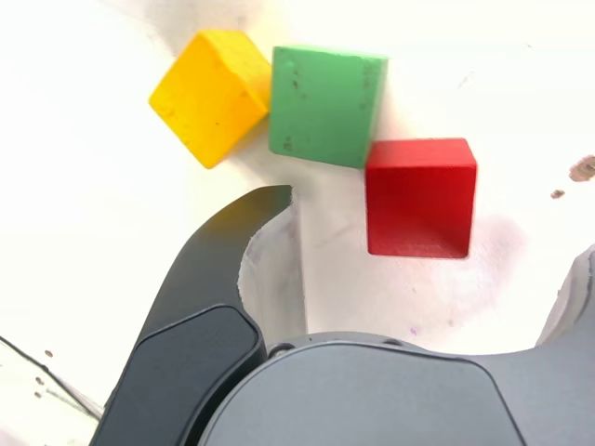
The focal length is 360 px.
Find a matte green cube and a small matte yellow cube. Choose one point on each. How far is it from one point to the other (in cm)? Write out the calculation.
Matte green cube: at (327, 90), depth ≈ 13.2 cm
Small matte yellow cube: at (211, 98), depth ≈ 14.5 cm
Gap in the image plane ≈ 4.5 cm
Depth gap = 14.5 − 13.2 = 1.3 cm
Total distance = √(gap in the image plane² + depth gap²) = √(4.5² + 1.3²) = 4.7 cm
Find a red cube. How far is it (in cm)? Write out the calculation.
Pixel: (420, 180)
Edge pixels: (366, 198), (473, 198)
Size in pixels = 473 − 366 = 107 px
Actual size ≈ 3.9 cm
Distance = focal length × actual size ÷ size in pixels = 360 × 3.9 ÷ 107 = 13.1 cm
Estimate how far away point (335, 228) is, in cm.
20.1
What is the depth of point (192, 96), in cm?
14.7
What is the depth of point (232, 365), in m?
0.06
